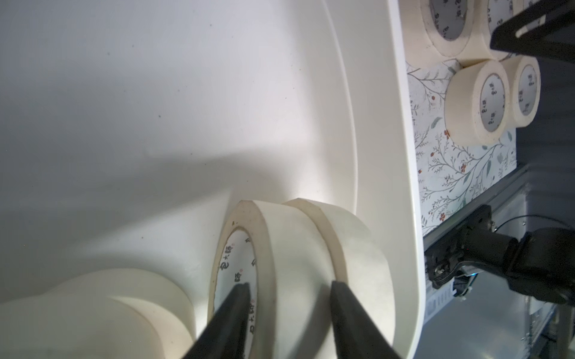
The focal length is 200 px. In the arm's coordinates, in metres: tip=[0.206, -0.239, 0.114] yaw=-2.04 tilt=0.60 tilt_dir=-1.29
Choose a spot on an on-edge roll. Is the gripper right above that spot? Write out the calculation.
On-edge roll: pixel (278, 258)
Where the gripper would land: (287, 293)
Gap right in the image ≈ -0.007 m
Gap up in the image ≈ 0.021 m
Image right, in the arm's axes = (cos(yaw), sin(yaw)) = (cos(-2.04), sin(-2.04)) = (-0.452, -0.892)
Image up, in the arm's axes = (-sin(yaw), cos(yaw)) = (0.892, -0.452)
Move = gap right * image right + gap up * image up = -0.007 * (-0.452, -0.892) + 0.021 * (0.892, -0.452) = (0.022, -0.003) m
New position = tip + move = (0.206, -0.239) + (0.022, -0.003) = (0.228, -0.242) m
Distance to move = sqrt(0.022^2 + (-0.003)^2) = 0.022 m
Lined up (within 0.02 m)? 0.022 >= 0.02, so no
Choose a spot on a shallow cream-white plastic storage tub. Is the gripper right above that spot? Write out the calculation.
Shallow cream-white plastic storage tub: pixel (174, 109)
Where the gripper would land: (287, 293)
Gap right in the image ≈ -0.047 m
Gap up in the image ≈ 0.096 m
Image right, in the arm's axes = (cos(yaw), sin(yaw)) = (cos(-2.04), sin(-2.04)) = (-0.452, -0.892)
Image up, in the arm's axes = (-sin(yaw), cos(yaw)) = (0.892, -0.452)
Move = gap right * image right + gap up * image up = -0.047 * (-0.452, -0.892) + 0.096 * (0.892, -0.452) = (0.107, -0.001) m
New position = tip + move = (0.206, -0.239) + (0.107, -0.001) = (0.313, -0.240) m
Distance to move = sqrt(0.107^2 + (-0.001)^2) = 0.107 m
Lined up (within 0.02 m)? 0.107 >= 0.02, so no
